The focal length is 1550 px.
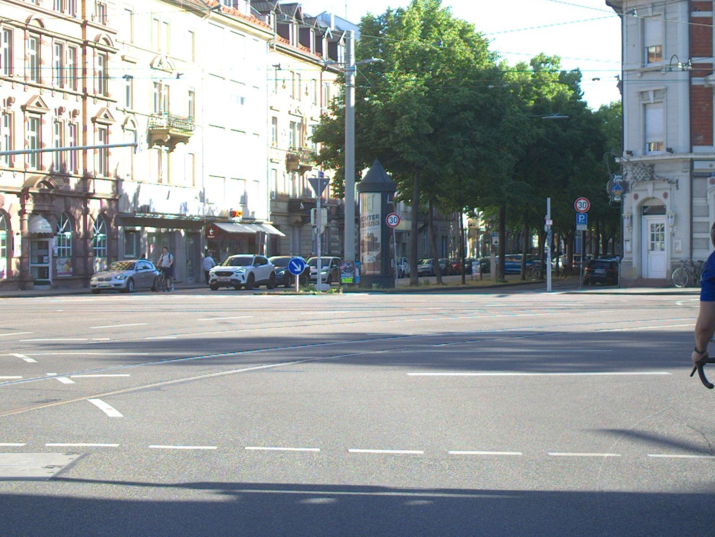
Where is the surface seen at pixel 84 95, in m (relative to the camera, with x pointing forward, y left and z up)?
(72.03, 12.67, 7.98)

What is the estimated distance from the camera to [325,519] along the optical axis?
8359mm

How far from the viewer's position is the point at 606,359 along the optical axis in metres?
19.2

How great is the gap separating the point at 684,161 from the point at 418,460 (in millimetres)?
49134

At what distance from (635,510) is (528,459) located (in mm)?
1950

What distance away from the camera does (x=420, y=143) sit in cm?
6741

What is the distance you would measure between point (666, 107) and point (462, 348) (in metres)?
40.3

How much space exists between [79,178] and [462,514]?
64.6m

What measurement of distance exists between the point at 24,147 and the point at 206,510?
198 ft

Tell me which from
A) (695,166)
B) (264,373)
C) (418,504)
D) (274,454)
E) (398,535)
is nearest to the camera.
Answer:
(398,535)

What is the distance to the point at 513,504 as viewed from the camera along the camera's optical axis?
8.97 meters

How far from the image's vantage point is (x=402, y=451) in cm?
1109

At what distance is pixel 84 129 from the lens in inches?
2847

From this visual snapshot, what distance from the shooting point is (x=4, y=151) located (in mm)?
58019

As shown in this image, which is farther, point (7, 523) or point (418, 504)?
point (418, 504)

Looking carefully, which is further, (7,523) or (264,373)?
(264,373)

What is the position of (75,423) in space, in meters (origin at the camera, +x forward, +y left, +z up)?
(12.20, 2.22, -1.20)

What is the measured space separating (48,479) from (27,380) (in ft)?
22.1

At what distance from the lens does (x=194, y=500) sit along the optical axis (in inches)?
346

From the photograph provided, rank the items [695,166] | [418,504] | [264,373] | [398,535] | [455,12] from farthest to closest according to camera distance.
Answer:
[455,12], [695,166], [264,373], [418,504], [398,535]

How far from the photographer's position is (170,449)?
35.8 ft

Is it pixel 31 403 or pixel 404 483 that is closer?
pixel 404 483

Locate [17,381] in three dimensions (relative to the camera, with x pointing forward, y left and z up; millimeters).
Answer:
(15934, 3495, -1148)
